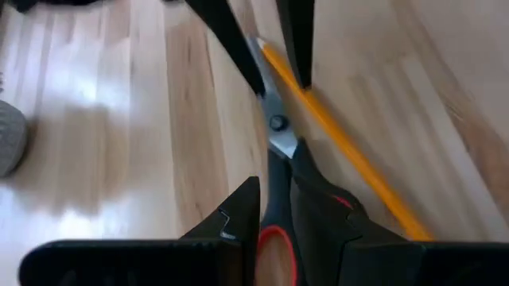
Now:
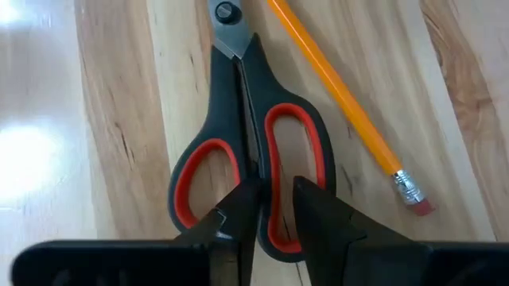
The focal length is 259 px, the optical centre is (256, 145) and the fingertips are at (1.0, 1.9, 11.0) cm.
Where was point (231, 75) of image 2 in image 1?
[283, 170]
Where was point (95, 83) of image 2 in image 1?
[182, 174]
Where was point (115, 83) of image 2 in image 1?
[196, 175]
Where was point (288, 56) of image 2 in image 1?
[328, 152]
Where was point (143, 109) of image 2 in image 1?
[216, 198]
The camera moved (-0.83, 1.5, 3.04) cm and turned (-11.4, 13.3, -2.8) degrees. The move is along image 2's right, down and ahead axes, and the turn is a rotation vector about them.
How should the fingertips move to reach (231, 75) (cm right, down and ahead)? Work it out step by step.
Same point in image 1: (283, 170)
Lens distortion: small
Without the rotation = (283, 170) rotated by (11.4, -13.3, 2.8) degrees = (222, 118)
Parallax in y = 118 - 75 = 43 px
Pixels from centre = 118 - 145 = -27 px
Depth = (focal length * move down - pixels from centre * move ahead) / parallax = (259 * 1.5 - (-27) * 3.04) / 43 = (388.5 - (-82.08)) / 43 = 470.58 / 43 = 10.9 cm
Right of the camera = (x - centre x) * depth / focal length = (231 - 256) * 10.9 / 259 = -1.1 cm
Down from the camera = (y - centre y) * depth / focal length = (75 - 145) * 10.9 / 259 = -2.9 cm
From the fingertips = (right, down, depth) - fingertips = (-1.1, -2.9, 10.9) - (1.0, 1.9, 11.0) = (-2.1, -4.8, -0.1) cm
Between the fingers? no
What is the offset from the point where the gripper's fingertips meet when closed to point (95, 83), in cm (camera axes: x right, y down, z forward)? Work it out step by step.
Same point in image 1: (182, 174)
Lens distortion: small
Without the rotation = (182, 174) rotated by (11.4, -13.3, 2.8) degrees = (111, 117)
Parallax in y = 117 - 83 = 34 px
Pixels from centre = 117 - 145 = -28 px
Depth = (focal length * move down - pixels from centre * move ahead) / parallax = (259 * 1.5 - (-28) * 3.04) / 34 = (388.5 - (-85.12)) / 34 = 473.62 / 34 = 13.9 cm
Right of the camera = (x - centre x) * depth / focal length = (95 - 256) * 13.9 / 259 = -8.6 cm
Down from the camera = (y - centre y) * depth / focal length = (83 - 145) * 13.9 / 259 = -3.3 cm
From the fingertips = (right, down, depth) - fingertips = (-8.6, -3.3, 13.9) - (1.0, 1.9, 11.0) = (-9.6, -5.2, 2.9) cm
Between the fingers? no
